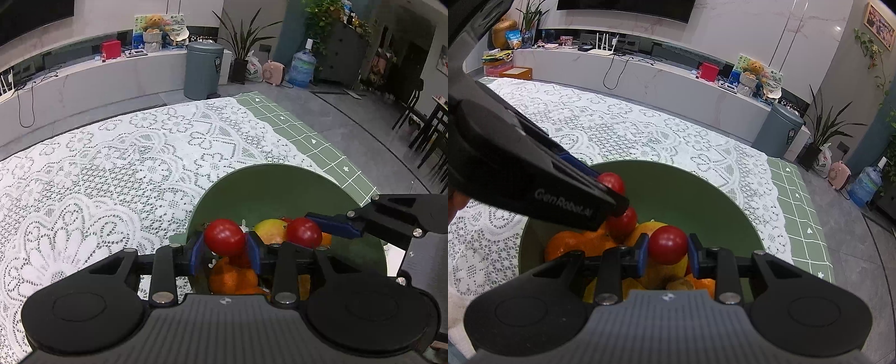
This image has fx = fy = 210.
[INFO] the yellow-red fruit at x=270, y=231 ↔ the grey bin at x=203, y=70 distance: 131.6 cm
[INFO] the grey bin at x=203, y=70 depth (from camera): 121.6 cm
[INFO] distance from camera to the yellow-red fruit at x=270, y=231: 19.2 cm
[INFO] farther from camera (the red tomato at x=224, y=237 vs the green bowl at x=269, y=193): the green bowl
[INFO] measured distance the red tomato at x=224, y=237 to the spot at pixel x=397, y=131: 303.9 cm
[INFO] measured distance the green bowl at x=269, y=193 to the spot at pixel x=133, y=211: 17.0 cm
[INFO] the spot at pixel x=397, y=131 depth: 198.7 cm
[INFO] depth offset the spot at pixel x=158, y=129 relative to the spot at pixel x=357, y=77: -216.9 cm
